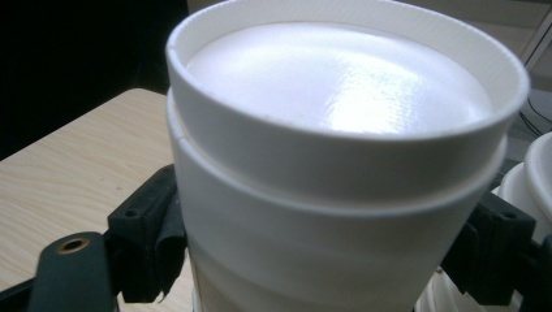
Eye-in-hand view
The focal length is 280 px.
Depth estimate for the point at column 145, row 269, please. Use a full sentence.
The camera sees the point at column 145, row 269 at a depth of 2.6 inches.

Depth estimate for the point at column 139, row 196, please. Use a full sentence.
The camera sees the point at column 139, row 196 at a depth of 2.9 inches.

Depth estimate for the point at column 55, row 230, please. Use a full sentence.
The camera sees the point at column 55, row 230 at a depth of 12.4 inches.

Depth estimate for the point at column 42, row 82, please. Use a full sentence.
The camera sees the point at column 42, row 82 at a depth of 36.6 inches.

